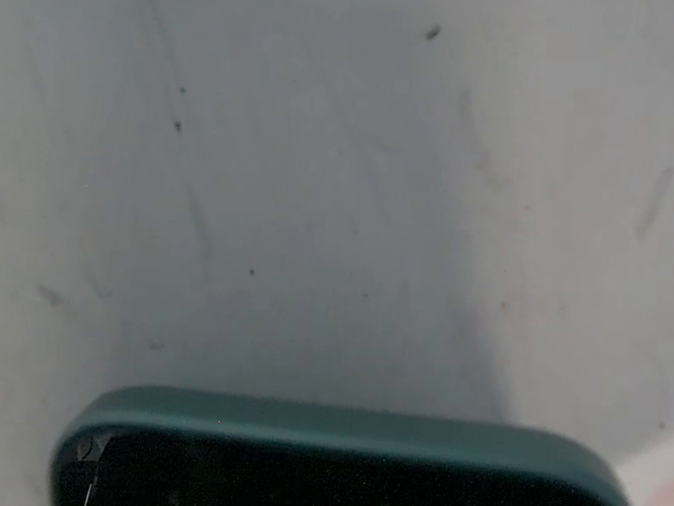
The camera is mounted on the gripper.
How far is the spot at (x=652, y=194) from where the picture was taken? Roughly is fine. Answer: 10 cm
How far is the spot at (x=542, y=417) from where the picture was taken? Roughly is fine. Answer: 10 cm
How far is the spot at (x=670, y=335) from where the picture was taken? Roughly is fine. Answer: 10 cm
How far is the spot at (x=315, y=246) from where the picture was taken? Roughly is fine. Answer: 9 cm
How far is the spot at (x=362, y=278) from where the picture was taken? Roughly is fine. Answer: 9 cm
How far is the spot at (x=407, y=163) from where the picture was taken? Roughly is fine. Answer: 9 cm
